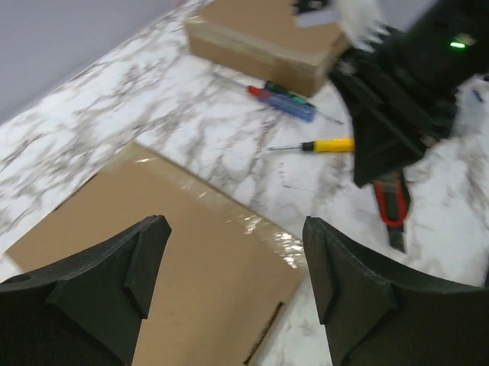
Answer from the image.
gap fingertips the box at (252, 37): 44 cm
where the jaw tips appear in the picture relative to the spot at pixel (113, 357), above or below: above
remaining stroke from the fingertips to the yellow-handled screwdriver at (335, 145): 24 cm
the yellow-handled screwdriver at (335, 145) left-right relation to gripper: right
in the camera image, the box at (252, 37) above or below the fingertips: above
